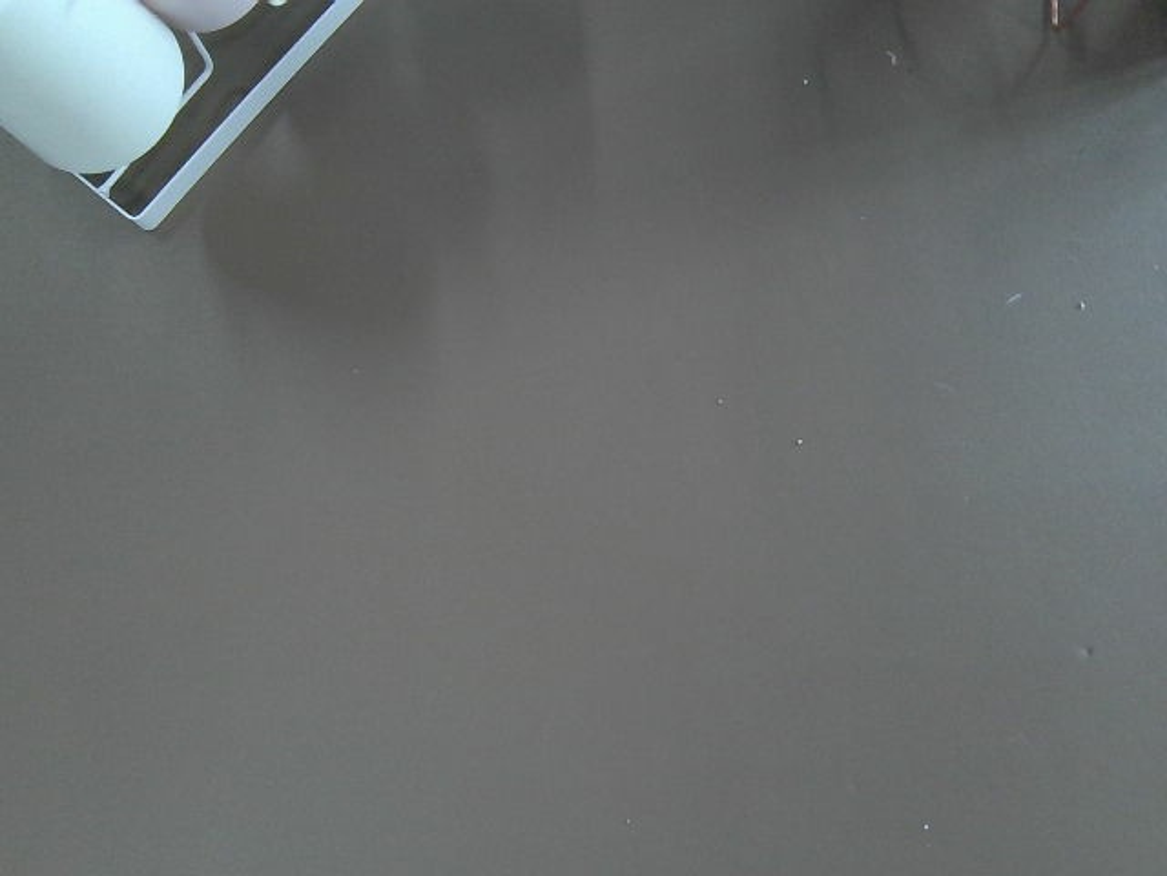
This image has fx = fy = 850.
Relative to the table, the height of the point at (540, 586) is 0 cm.
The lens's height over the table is 40 cm.
